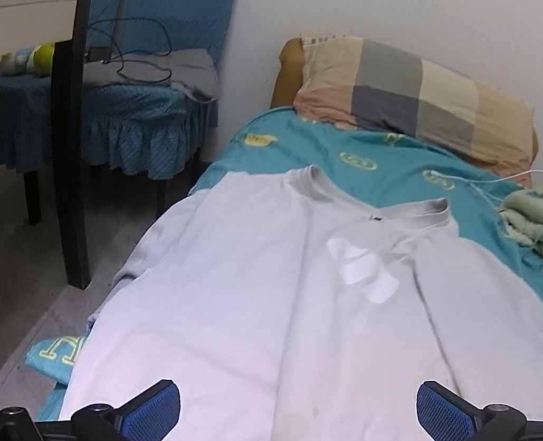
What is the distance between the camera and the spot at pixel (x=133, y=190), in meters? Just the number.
1.278
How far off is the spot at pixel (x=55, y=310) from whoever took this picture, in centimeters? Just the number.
80.3
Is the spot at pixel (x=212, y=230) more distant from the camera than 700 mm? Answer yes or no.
no
